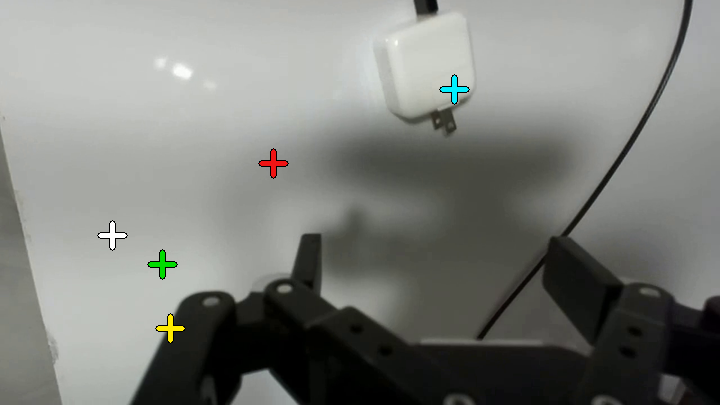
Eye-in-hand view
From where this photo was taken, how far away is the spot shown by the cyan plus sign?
~8.5 inches
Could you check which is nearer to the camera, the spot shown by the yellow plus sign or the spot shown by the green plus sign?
the spot shown by the yellow plus sign
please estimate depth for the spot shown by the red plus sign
~9.0 inches
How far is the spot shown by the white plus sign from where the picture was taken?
~8.5 inches
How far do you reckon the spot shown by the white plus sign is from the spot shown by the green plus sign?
~1.1 inches
